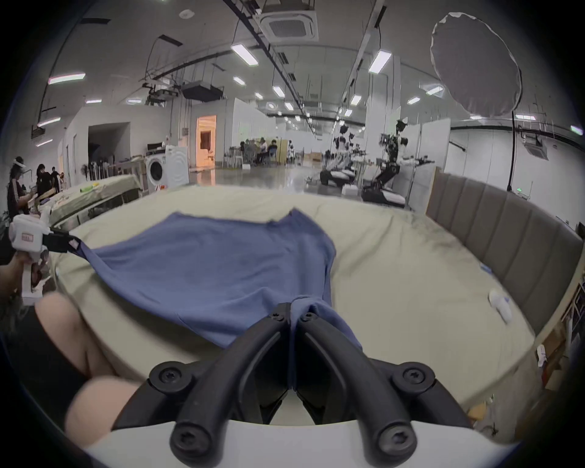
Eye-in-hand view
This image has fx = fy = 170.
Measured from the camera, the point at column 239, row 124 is 21.4 feet away.
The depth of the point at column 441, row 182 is 2.8 feet.
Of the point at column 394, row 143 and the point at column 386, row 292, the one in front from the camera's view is the point at column 386, row 292.
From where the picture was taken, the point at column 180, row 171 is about 8.3 feet away.
